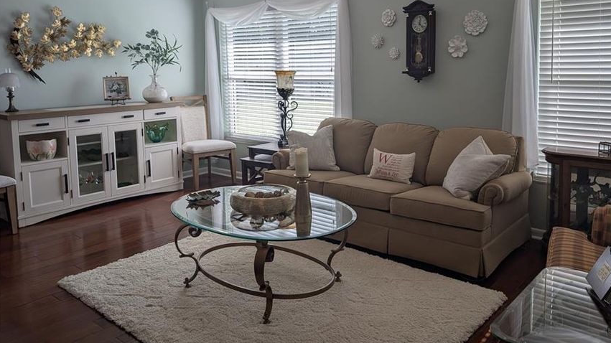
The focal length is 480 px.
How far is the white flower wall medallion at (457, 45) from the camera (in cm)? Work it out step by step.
Edge pixels: (457, 35), (457, 58)
Actual size ≈ 20.3 cm
Size in the image = 58 - 35 = 23 px
Distance from the camera = focal length × actual size / size in the image = 480 × 20.3 / 23 = 423.7 cm
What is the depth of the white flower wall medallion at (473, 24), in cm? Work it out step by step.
Edge pixels: (475, 10), (475, 36)
Actual size ≈ 22.7 cm
Size in the image = 36 - 10 = 26 px
Distance from the camera = focal length × actual size / size in the image = 480 × 22.7 / 26 = 419.1 cm
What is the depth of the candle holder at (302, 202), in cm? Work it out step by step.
Edge pixels: (303, 176), (302, 238)
Actual size ≈ 37.5 cm
Size in the image = √((303 - 302)² + (238 - 176)²) = 62 px
Distance from the camera = focal length × actual size / size in the image = 480 × 37.5 / 62 = 290.3 cm
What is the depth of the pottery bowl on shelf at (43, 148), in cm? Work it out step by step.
Edge pixels: (26, 149), (56, 149)
Actual size ≈ 28.9 cm
Size in the image = 56 - 26 = 30 px
Distance from the camera = focal length × actual size / size in the image = 480 × 28.9 / 30 = 462.4 cm
